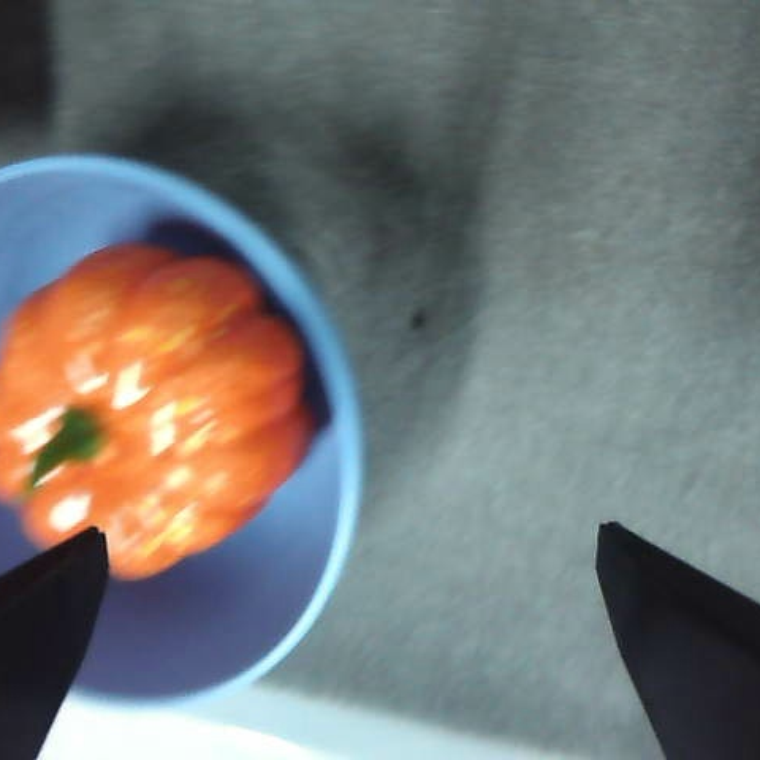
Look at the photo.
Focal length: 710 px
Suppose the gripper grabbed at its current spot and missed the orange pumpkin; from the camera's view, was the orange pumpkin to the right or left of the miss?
left
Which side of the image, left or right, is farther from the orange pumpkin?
right
